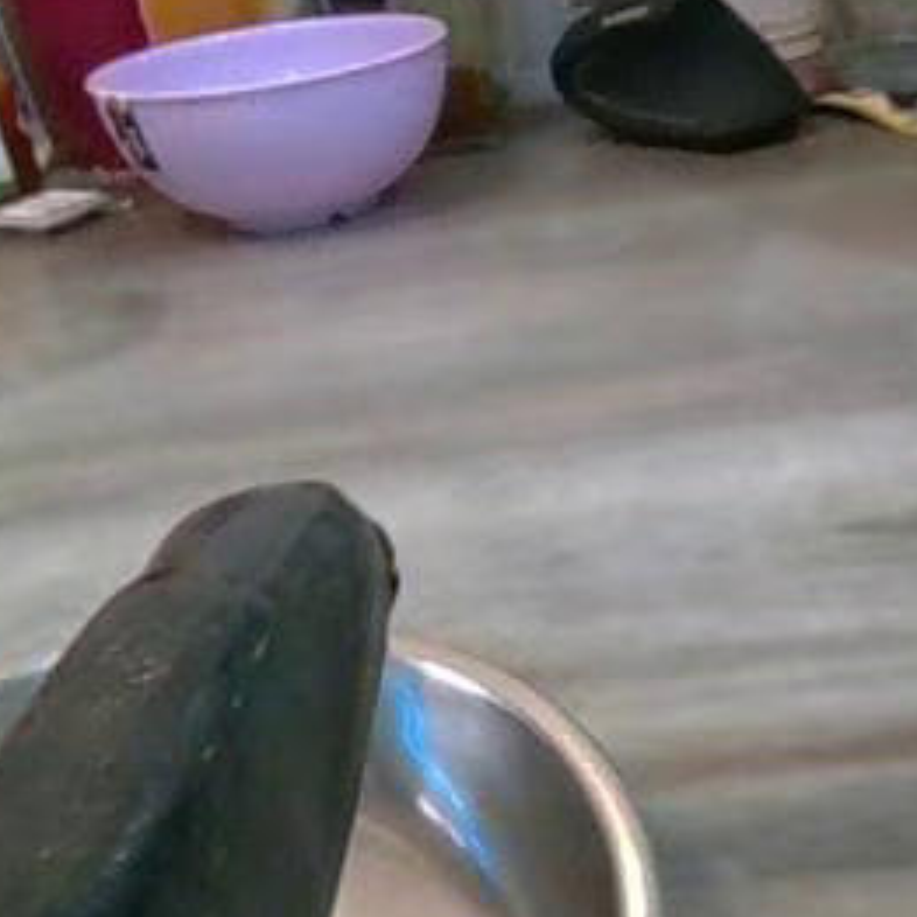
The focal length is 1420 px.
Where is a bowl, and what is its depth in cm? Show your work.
Pixel: (274, 127)
Edge pixels: (128, 154), (438, 99)
Size in pixels = sqrt((438 - 128)^2 + (154 - 99)^2) = 315 px
Real size ≈ 11.5 cm
Depth = focal length * real size / size in pixels = 1420 * 11.5 / 315 = 51.8 cm
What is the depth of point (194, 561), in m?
0.082
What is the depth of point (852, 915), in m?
0.206
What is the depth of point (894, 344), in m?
0.389
